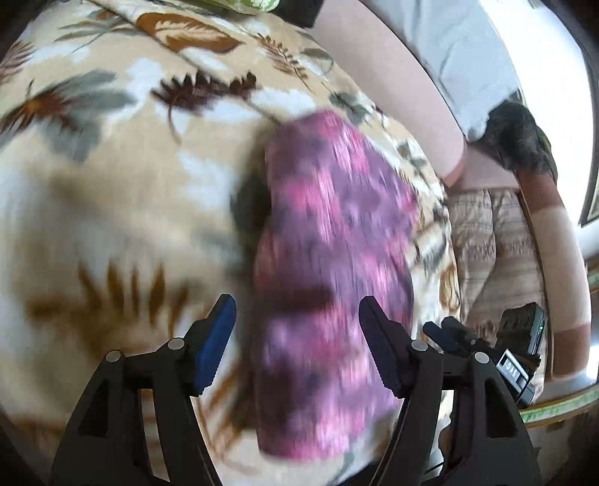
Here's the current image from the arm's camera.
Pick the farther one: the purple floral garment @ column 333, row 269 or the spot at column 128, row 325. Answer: The purple floral garment @ column 333, row 269
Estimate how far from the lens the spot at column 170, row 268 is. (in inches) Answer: 5.4 inches
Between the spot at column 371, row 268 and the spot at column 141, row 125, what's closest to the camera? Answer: The spot at column 141, row 125
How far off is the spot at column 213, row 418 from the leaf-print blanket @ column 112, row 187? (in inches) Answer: 6.9 inches
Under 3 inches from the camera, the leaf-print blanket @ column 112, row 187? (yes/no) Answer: No
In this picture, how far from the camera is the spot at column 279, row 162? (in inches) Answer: 7.0 inches
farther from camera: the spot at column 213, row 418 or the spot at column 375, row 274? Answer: The spot at column 375, row 274
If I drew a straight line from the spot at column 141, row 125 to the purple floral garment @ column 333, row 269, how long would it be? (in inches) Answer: 7.7 inches
